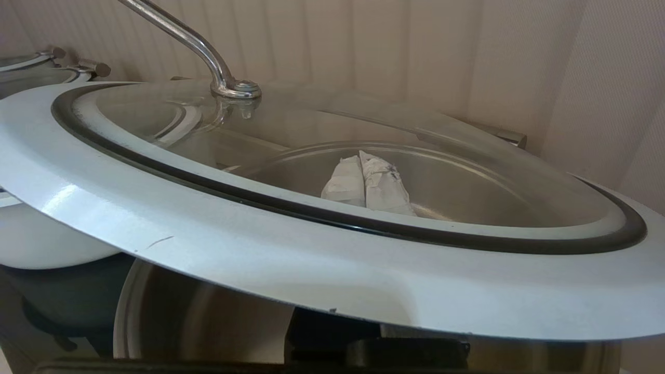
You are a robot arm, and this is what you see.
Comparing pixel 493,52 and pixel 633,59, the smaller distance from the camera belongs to pixel 633,59.
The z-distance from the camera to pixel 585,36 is 0.28 metres.
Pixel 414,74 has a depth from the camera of 0.39 metres.
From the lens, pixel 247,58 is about 0.56 metres away.
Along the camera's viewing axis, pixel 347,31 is 0.42 metres out.
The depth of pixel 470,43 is 0.34 metres.
